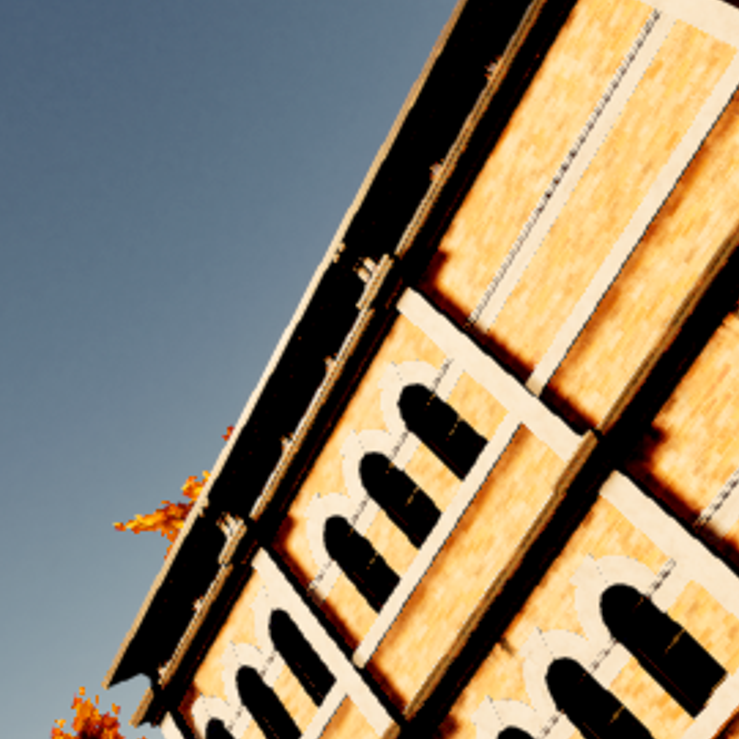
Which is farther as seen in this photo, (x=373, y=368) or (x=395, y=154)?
(x=373, y=368)

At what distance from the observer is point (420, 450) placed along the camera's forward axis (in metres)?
9.90

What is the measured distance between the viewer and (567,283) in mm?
8575

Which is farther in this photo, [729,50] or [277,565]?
[277,565]

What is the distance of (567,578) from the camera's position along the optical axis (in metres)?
8.99

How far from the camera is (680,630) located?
337 inches

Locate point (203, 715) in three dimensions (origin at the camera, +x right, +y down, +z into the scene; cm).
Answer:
(-214, 426, 1249)

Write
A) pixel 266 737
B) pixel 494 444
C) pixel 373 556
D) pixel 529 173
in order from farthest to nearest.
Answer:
pixel 266 737
pixel 373 556
pixel 494 444
pixel 529 173

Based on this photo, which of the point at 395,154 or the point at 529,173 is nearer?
the point at 529,173

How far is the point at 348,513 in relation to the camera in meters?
10.6

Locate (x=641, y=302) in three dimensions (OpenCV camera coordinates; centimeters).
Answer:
(251, -68, 815)

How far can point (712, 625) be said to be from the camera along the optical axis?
8.18 m

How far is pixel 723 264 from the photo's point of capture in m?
7.47

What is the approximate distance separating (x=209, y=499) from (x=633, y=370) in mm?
5761

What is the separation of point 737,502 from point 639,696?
207 centimetres

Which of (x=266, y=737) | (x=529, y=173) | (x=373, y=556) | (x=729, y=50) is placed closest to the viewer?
(x=729, y=50)

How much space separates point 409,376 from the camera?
9865mm

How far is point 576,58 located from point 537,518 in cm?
445

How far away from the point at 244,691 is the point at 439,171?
7.14 m

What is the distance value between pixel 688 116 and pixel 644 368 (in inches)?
90.2

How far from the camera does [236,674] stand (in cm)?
1206

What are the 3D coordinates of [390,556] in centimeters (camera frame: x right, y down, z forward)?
(23, 193, 1032)

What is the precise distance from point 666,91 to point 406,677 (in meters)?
6.72
